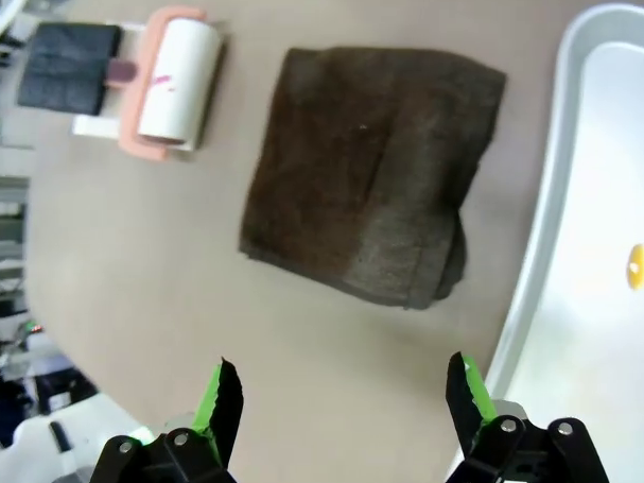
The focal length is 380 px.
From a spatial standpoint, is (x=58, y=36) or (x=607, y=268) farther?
(x=58, y=36)

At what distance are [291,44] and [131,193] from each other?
23.5 centimetres

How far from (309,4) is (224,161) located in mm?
150

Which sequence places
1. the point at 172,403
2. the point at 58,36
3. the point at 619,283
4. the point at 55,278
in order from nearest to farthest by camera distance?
the point at 619,283
the point at 58,36
the point at 172,403
the point at 55,278

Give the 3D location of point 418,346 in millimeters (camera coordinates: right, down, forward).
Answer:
(63, 69, 243)

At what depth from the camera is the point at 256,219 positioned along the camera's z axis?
0.289 metres

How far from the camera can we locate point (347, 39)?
0.858 feet

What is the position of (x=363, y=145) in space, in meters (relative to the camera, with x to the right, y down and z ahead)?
(0.027, -0.062, 0.245)

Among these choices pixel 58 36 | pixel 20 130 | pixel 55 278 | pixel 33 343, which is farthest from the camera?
pixel 20 130

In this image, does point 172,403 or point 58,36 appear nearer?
point 58,36

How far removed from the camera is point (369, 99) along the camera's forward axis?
0.796 feet

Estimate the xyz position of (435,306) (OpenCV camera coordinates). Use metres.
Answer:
(0.072, 0.041, 0.237)

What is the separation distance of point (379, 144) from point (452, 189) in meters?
0.055

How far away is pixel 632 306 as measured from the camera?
174mm

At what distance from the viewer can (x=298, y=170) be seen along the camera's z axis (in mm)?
271

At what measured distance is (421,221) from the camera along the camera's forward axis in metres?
0.220

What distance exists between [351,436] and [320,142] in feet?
0.709

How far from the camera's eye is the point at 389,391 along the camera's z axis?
252 mm

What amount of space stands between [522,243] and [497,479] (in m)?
0.170

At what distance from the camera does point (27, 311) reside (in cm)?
164.4

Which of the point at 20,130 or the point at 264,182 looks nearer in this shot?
the point at 264,182

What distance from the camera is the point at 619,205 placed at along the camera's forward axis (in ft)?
0.584

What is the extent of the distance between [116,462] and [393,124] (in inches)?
8.84
